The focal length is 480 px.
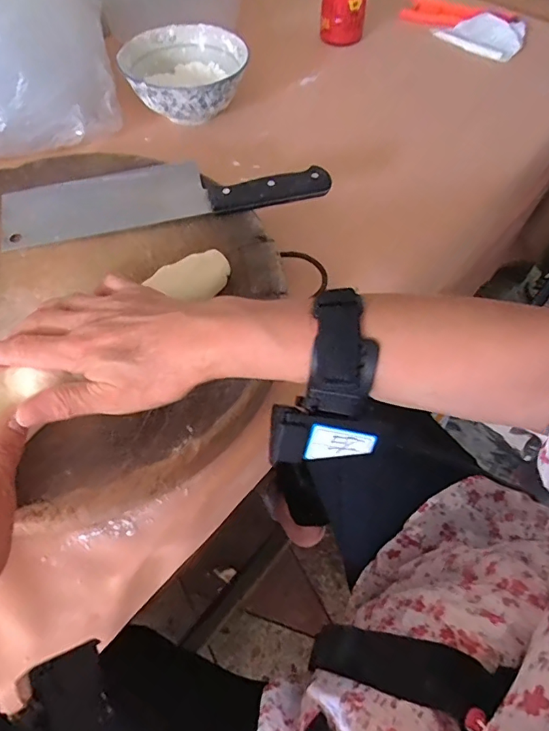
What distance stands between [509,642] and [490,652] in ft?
0.038

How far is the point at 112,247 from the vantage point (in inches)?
16.18

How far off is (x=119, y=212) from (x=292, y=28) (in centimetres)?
54.9

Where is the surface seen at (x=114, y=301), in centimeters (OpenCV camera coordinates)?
(-10.1, -4.1, 30.3)

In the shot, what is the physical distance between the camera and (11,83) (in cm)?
47.9

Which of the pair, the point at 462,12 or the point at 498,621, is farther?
the point at 462,12

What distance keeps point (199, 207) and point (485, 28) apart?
0.582 meters

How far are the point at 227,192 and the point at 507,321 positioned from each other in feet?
0.896

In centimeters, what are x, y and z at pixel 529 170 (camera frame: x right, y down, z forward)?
(42.9, -32.8, 80.5)

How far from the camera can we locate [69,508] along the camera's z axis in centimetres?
29.9

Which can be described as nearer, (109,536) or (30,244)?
(109,536)

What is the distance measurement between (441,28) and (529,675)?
0.842m

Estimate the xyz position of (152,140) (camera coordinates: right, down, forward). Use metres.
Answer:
(-0.147, -0.270, 0.575)

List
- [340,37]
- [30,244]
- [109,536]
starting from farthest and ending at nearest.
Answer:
[340,37] > [30,244] > [109,536]

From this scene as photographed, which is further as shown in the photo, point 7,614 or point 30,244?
point 30,244

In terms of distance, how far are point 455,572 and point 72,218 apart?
430mm

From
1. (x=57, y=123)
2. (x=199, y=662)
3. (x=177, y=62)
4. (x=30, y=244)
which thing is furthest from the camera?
(x=177, y=62)

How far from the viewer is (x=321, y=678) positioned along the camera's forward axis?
0.351 metres

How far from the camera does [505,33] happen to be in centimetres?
69.6

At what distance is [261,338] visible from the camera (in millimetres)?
267

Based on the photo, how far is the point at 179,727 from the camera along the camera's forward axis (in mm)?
397

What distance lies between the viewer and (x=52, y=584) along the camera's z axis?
0.986 feet

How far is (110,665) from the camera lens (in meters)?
0.409
